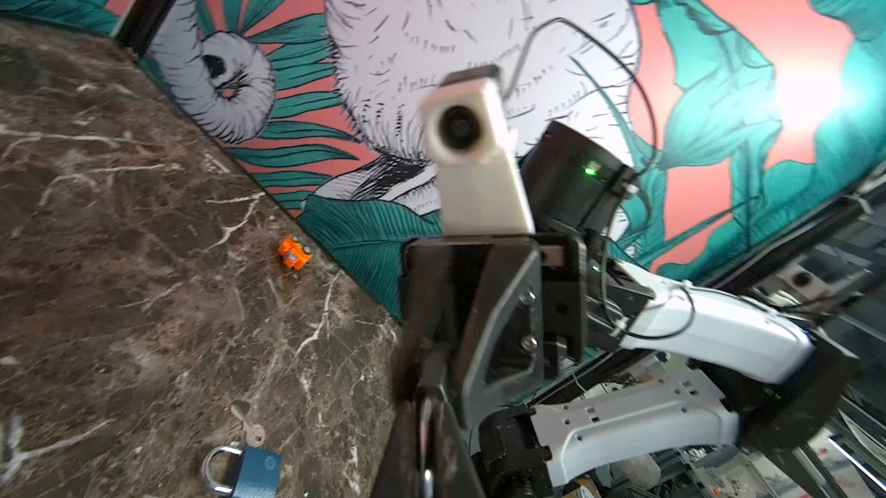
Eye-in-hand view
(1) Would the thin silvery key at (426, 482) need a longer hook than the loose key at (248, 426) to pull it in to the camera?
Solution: No
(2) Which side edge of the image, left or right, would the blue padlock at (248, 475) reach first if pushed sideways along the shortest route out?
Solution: Left
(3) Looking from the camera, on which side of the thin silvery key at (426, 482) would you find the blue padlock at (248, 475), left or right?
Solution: Left
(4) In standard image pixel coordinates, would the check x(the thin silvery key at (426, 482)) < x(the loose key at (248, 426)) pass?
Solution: No
